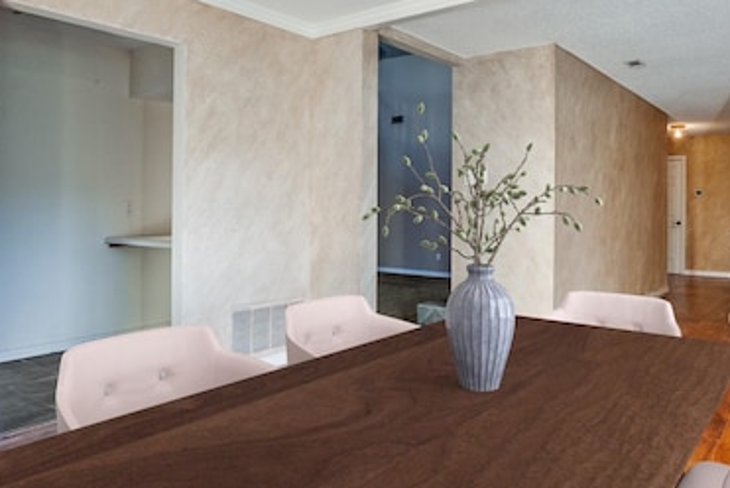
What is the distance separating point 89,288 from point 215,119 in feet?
6.63

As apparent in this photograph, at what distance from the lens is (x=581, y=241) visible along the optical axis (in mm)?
4977

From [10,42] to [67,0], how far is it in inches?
64.2

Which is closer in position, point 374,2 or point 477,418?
point 477,418

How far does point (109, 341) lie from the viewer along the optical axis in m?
1.73

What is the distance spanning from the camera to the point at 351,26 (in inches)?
160

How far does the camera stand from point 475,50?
473 cm

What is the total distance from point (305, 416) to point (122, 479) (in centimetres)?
36

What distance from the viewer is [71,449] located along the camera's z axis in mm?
1151

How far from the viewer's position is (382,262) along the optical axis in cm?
912

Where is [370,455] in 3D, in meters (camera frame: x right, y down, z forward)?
(0.02, 0.35, 1.06)

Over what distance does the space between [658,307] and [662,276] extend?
5.96 meters

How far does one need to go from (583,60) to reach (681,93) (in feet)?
6.19

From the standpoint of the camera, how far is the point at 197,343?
189 centimetres

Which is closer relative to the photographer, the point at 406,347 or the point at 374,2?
the point at 406,347

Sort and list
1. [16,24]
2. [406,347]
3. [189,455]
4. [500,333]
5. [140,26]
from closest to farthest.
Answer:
[189,455] < [500,333] < [406,347] < [140,26] < [16,24]

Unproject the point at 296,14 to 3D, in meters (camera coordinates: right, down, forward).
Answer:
(-0.47, -1.60, 4.07)

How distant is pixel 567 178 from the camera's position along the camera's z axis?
183 inches

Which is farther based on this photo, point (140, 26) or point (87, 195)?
point (87, 195)

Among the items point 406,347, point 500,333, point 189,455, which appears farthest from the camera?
point 406,347

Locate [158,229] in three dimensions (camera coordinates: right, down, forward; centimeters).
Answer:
(-172, -15, 533)

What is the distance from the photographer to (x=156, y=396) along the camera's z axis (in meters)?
1.81

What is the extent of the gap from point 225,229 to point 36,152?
1.79 metres
